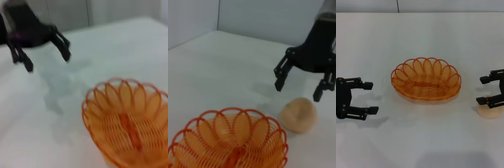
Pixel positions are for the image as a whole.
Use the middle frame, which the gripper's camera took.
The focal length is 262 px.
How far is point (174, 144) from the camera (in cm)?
37.3
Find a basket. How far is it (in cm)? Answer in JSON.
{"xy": [227, 150], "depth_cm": 38.3}
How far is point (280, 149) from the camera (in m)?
0.398
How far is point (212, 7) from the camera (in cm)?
89.8
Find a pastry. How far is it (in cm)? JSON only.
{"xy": [299, 114], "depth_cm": 44.8}
